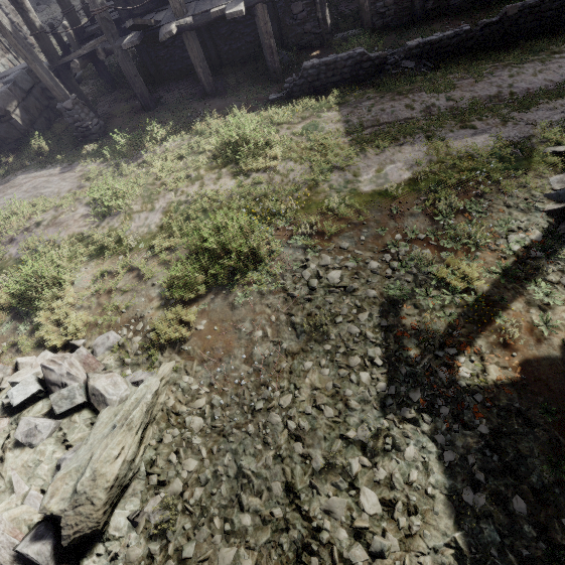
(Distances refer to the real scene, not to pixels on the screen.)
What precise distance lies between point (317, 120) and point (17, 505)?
9403 millimetres

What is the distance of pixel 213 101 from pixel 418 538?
481 inches

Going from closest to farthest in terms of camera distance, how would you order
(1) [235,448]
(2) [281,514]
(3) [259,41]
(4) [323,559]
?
(4) [323,559] < (2) [281,514] < (1) [235,448] < (3) [259,41]

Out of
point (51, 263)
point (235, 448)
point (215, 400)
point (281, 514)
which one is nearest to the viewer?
point (281, 514)

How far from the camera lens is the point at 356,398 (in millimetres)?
4527

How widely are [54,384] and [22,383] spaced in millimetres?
553

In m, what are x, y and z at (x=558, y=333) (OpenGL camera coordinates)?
(3.76, -0.69, -4.24)

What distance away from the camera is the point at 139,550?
165 inches

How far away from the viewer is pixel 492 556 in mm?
3370

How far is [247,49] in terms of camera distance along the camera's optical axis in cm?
1183

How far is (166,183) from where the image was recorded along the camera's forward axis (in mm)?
8322

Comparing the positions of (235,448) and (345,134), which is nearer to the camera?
(235,448)

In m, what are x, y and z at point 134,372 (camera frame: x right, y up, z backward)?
(-2.44, -1.47, -5.53)

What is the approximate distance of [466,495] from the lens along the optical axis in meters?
3.66

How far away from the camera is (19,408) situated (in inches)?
204

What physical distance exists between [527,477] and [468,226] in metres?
3.73

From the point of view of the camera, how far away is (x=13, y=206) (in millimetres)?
9013

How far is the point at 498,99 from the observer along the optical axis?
24.0 feet

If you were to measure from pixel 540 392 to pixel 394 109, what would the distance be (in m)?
7.14

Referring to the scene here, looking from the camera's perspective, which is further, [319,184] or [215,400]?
[319,184]

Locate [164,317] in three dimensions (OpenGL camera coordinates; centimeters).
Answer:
(-216, -63, -609)

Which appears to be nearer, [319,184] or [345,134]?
[319,184]

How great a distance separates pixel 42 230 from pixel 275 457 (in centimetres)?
800
